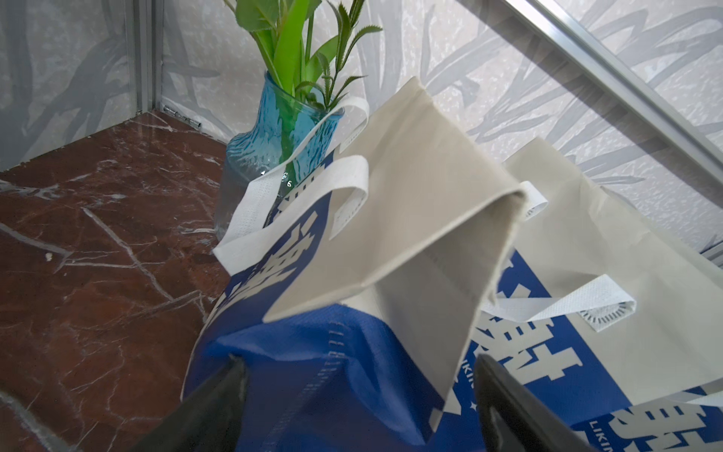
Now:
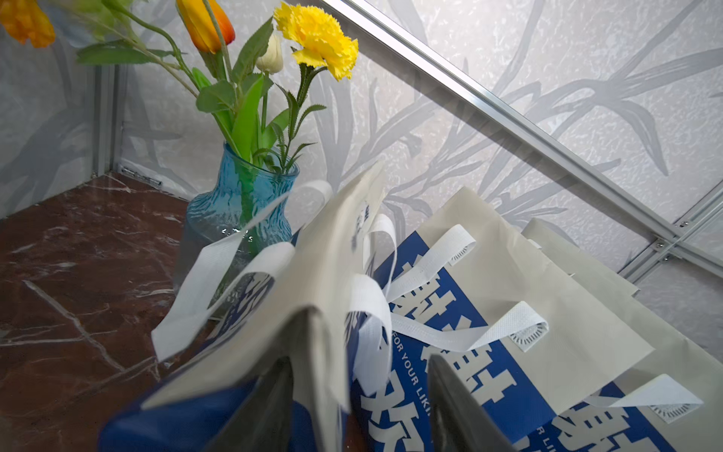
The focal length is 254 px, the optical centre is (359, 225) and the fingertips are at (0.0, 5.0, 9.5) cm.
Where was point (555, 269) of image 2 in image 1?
[654, 241]
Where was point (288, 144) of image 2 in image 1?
[334, 77]
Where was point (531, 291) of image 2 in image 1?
[616, 264]
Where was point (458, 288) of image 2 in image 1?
[517, 254]
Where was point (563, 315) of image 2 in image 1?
[659, 295]
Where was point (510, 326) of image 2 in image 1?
[585, 300]
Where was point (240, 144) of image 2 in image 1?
[282, 73]
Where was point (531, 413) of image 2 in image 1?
[598, 398]
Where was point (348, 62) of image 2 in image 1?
out of view
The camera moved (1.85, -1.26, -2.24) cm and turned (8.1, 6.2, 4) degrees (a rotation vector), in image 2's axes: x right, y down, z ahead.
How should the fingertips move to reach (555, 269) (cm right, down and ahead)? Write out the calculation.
Match in image 1: (654, 241)
Lens distortion: small
Without the rotation = (654, 241) rotated by (-8.1, -6.2, -4) degrees = (601, 256)
Parallax in x = 601 - 555 = 46 px
Pixels from centre = 601 - 359 = 242 px
Depth = (focal length * move right - pixels from centre * move ahead) / parallax = (254 * 1.85 - 242 * (-2.24)) / 46 = (469.9 - (-542.08)) / 46 = 1011.98 / 46 = 22.0 cm
Right of the camera ~ 17.0 cm
Down from the camera ~ 3.6 cm
Offset = (right, down, depth) - fingertips = (17.0, 3.6, 22.0) - (0.0, 5.0, 9.5) = (17.0, -1.4, 12.5) cm
If I closed now, would that point be between the fingertips? no
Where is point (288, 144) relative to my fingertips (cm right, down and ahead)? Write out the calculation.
Match in image 1: (334, 77)
Lens distortion: small, but non-square pixels can throw off triangulation
Depth by eye ~ 28.2 cm
Right of the camera ~ -8.0 cm
Down from the camera ~ -8.4 cm
Offset = (right, down, depth) - fingertips = (-8.0, -8.4, 28.2) - (0.0, 5.0, 9.5) = (-8.0, -13.4, 18.7) cm
If I closed now, would that point be between the fingertips? no
